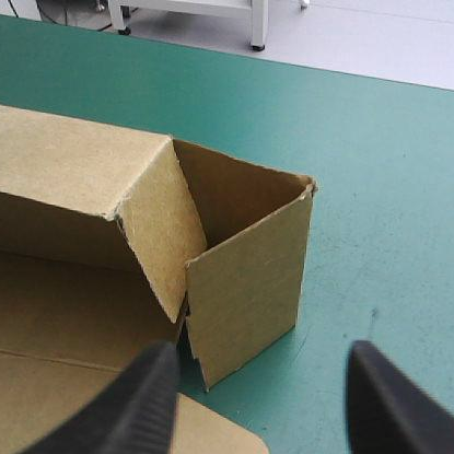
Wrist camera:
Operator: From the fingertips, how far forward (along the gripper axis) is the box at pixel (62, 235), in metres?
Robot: About 0.328 m, forward only.
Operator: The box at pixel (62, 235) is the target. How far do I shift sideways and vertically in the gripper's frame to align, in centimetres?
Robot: You'd move 16.4 cm left and 8.9 cm down.
